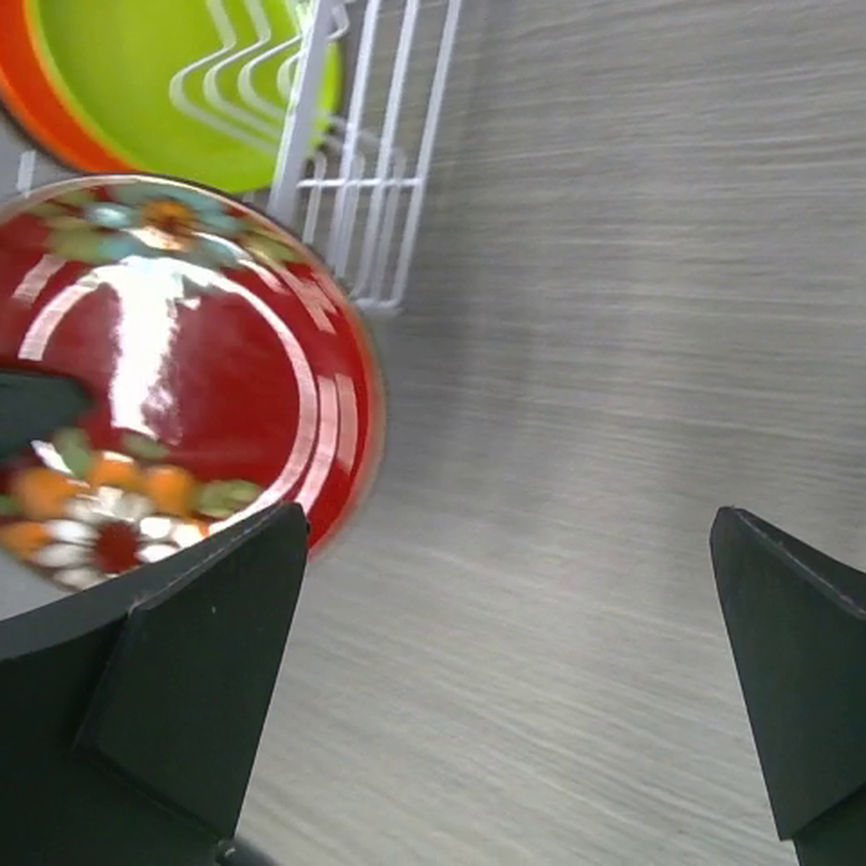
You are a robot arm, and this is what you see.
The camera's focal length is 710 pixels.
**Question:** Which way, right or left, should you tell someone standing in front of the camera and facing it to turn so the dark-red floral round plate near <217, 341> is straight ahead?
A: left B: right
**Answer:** B

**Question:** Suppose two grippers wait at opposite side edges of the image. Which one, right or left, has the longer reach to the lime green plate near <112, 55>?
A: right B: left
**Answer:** A

